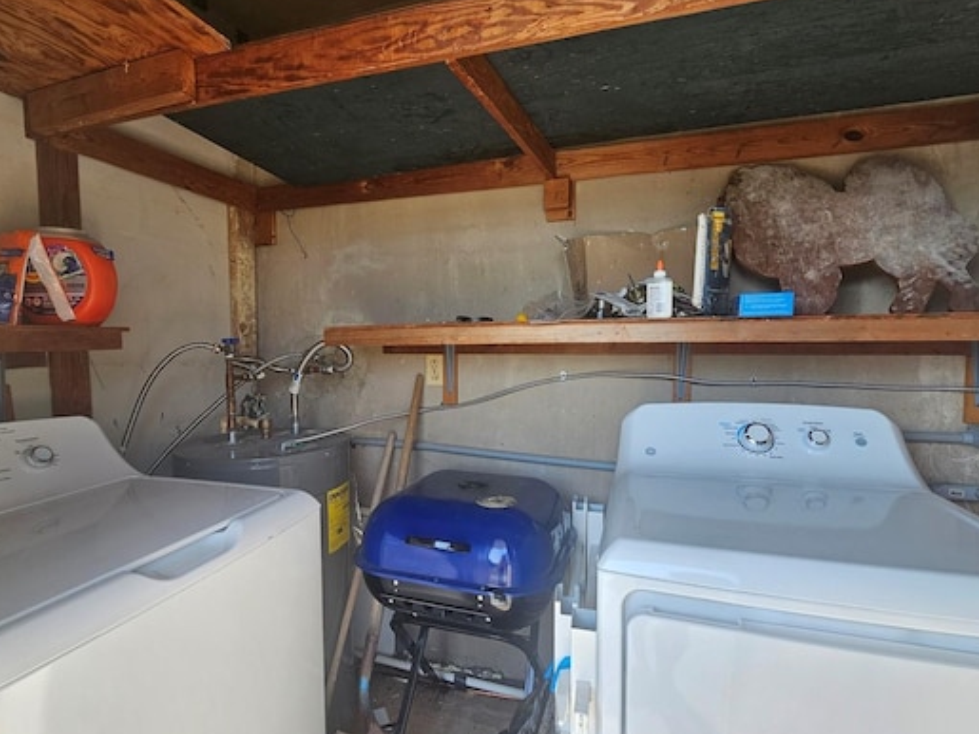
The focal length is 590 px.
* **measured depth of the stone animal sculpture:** 1.4 m
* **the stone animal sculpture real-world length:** 0.6 m
